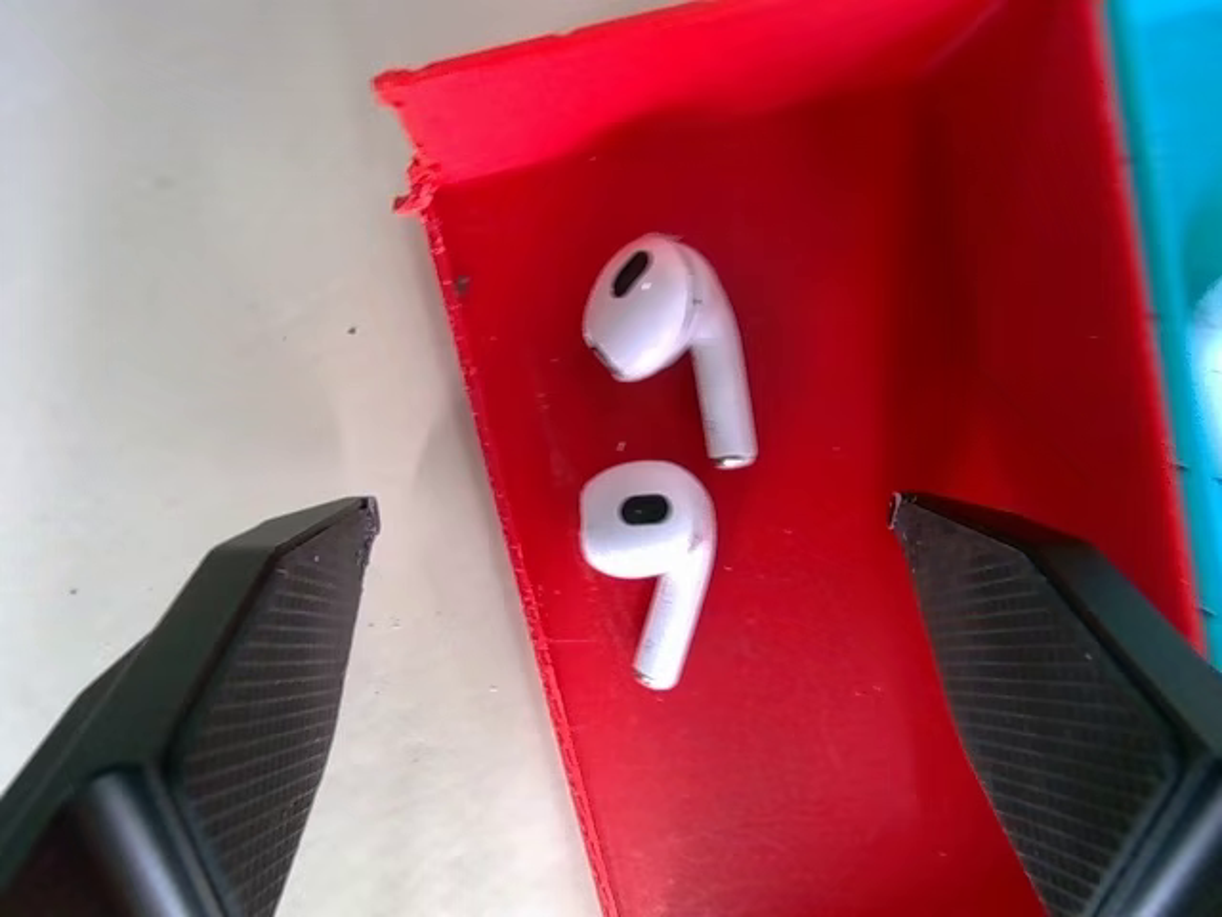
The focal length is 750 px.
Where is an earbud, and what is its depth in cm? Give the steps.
Position in the image: (655, 306)
Edge pixels: (604, 270), (750, 396)
Apparent size = sqrt((750 - 604)**2 + (396 - 270)**2) = 193 px
Physical size ~ 3.0 cm
Distance from the camera = focal length * physical size / apparent size = 750 * 3.0 / 193 = 11.7 cm
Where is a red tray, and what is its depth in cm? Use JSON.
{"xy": [739, 784], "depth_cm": 12.7}
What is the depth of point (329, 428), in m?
0.13
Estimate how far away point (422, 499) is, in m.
0.13
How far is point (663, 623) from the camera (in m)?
0.12
